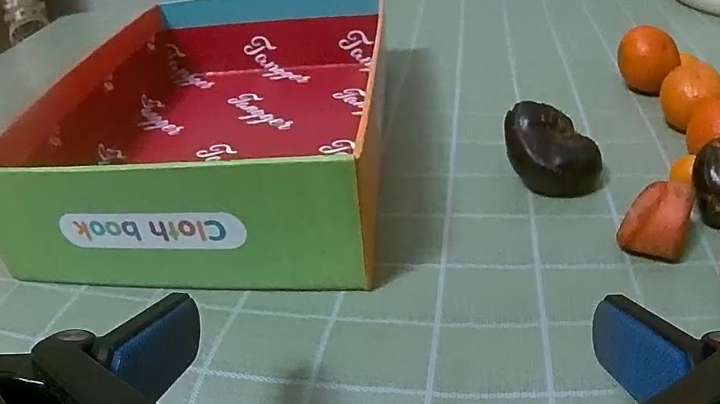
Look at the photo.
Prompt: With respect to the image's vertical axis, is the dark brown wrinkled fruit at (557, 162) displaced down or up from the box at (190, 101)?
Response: down

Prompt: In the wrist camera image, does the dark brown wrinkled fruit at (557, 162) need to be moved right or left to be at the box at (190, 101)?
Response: left

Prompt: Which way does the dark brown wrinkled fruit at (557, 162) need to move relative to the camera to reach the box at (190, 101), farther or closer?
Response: farther

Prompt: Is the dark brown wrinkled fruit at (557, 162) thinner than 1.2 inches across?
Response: no

